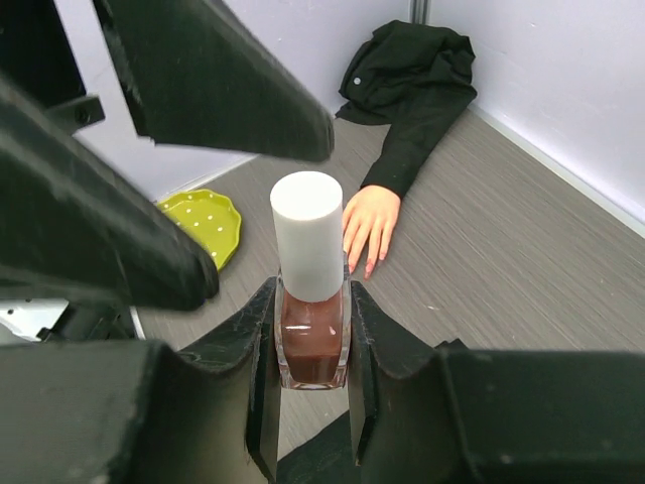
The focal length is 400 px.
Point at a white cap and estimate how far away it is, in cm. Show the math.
Pixel: (307, 197)
Opposite edges: (276, 237), (341, 236)
Size in pixels = sqrt((341 - 276)**2 + (237 - 236)**2) = 65 px
True size ~ 1.5 cm
Distance from the camera = focal length * true size / size in pixels = 400 * 1.5 / 65 = 9.2 cm
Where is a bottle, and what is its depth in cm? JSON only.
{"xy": [312, 292], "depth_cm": 10.0}
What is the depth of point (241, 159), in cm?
77.1
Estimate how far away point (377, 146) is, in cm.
74.5
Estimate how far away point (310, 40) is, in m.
0.730
